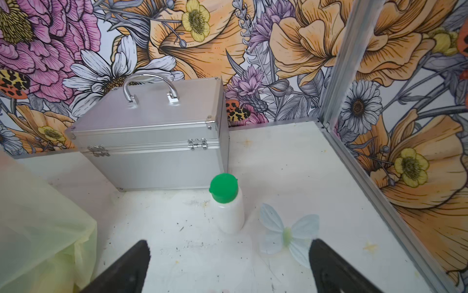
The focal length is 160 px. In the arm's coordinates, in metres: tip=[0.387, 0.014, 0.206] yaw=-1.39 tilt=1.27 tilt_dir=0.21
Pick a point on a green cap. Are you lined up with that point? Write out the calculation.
Green cap: at (223, 186)
Going straight down, the gripper lands: below the image
Offset right in the image ~ -0.015 m
Offset up in the image ~ 0.103 m
Image right, in the arm's axes = (cos(yaw), sin(yaw)) = (cos(-1.39), sin(-1.39)) = (0.180, -0.984)
Image up, in the arm's axes = (-sin(yaw), cos(yaw)) = (0.984, 0.180)
Move = offset right * image right + offset up * image up = -0.015 * (0.180, -0.984) + 0.103 * (0.984, 0.180) = (0.099, 0.033) m
Target = tip + move = (0.387, 0.014) + (0.099, 0.033) = (0.486, 0.047) m
Distance to move = sqrt(0.099**2 + 0.033**2) = 0.104 m
Lined up (within 0.02 m)? 0.104 >= 0.02, so no
